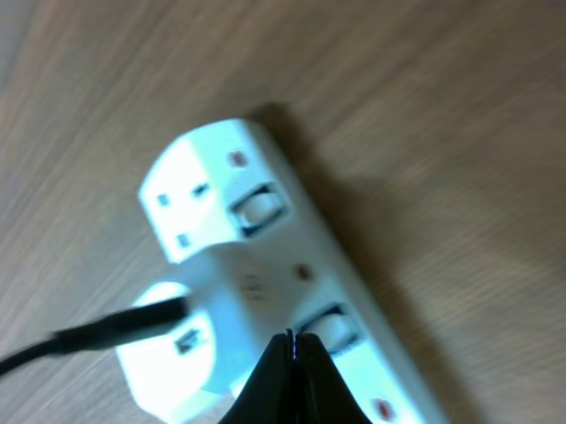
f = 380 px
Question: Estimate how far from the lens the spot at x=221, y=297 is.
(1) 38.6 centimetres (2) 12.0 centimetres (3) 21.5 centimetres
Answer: (2) 12.0 centimetres

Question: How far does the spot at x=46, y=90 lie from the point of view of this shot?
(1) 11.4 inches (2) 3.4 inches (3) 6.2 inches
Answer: (1) 11.4 inches

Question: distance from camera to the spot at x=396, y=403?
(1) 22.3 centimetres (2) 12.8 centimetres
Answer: (2) 12.8 centimetres

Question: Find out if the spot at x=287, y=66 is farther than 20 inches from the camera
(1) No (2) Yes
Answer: (1) No

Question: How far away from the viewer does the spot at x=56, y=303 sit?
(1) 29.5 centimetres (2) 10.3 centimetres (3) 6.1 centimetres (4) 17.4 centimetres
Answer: (1) 29.5 centimetres

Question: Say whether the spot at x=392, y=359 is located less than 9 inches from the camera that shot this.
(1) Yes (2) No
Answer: (1) Yes

